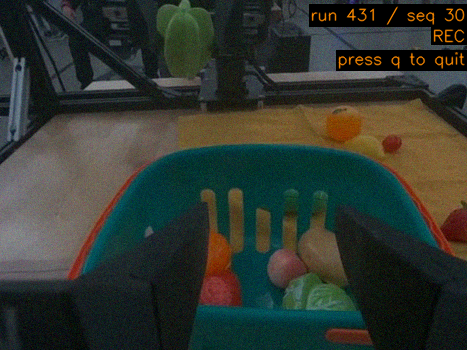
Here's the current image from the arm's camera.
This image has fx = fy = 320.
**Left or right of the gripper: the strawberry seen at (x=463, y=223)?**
Right

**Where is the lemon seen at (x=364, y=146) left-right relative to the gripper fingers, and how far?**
15 cm right

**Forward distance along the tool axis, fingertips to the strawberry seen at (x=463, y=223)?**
Approx. 18 cm

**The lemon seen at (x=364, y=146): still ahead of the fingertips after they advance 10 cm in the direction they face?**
Yes

